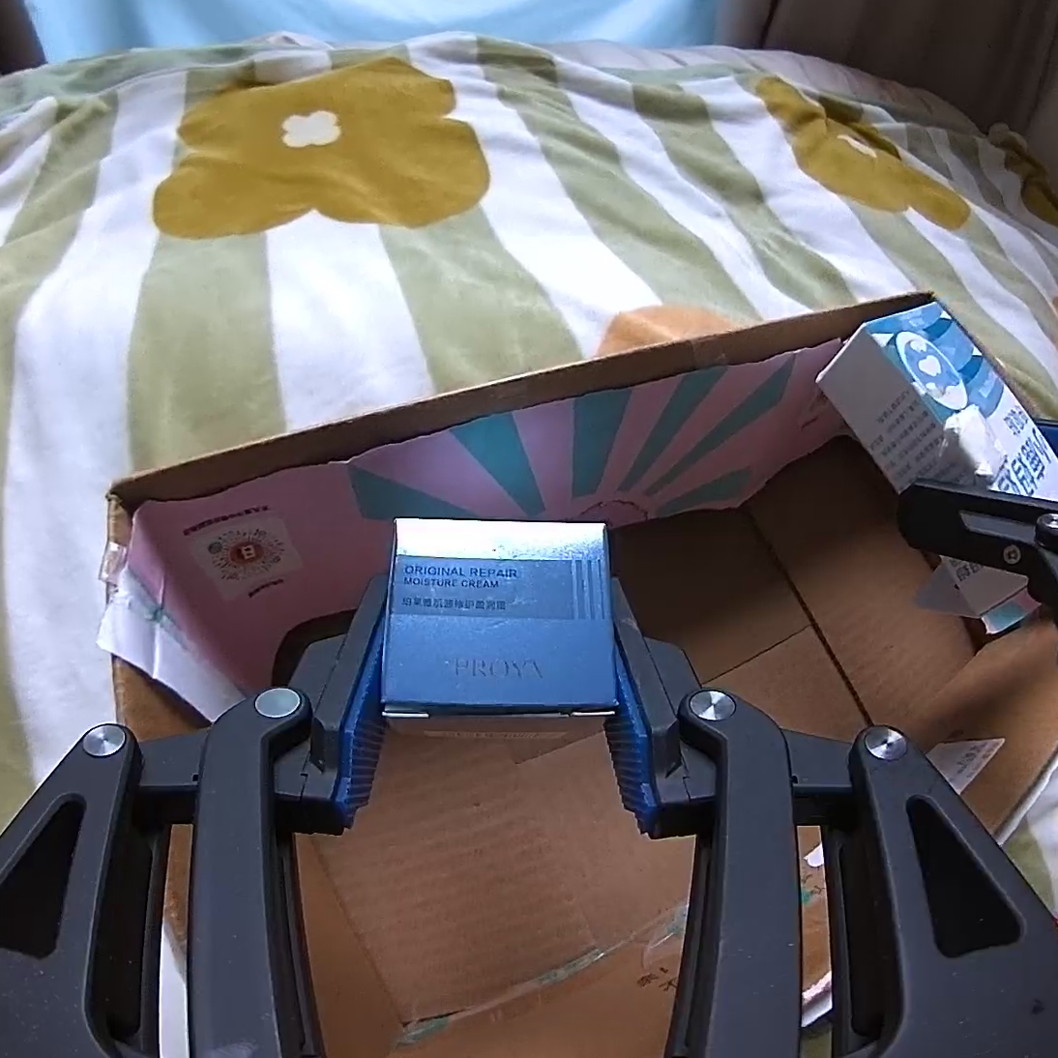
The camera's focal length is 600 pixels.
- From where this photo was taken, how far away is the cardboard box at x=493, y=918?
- 0.151 m
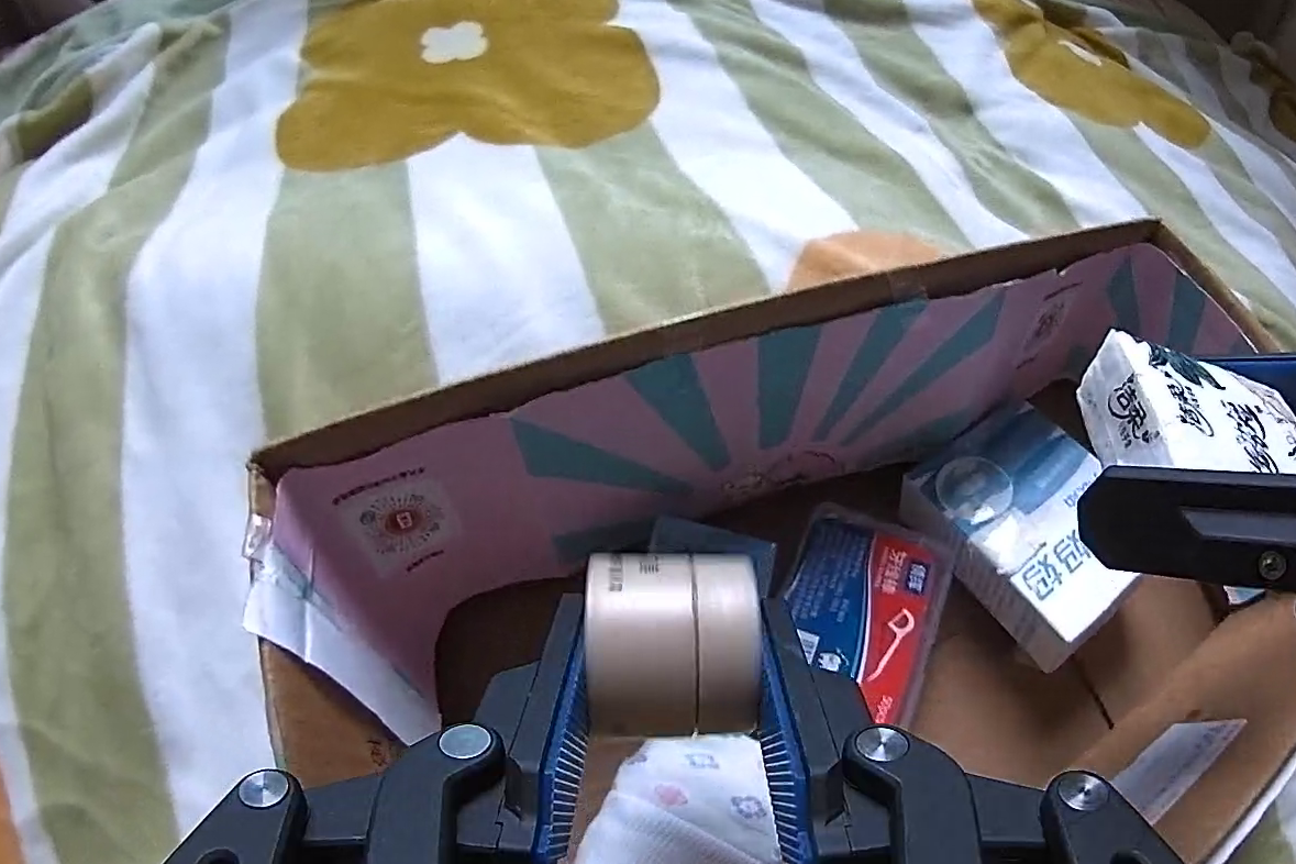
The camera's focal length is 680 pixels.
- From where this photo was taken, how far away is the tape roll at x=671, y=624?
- 0.107 m
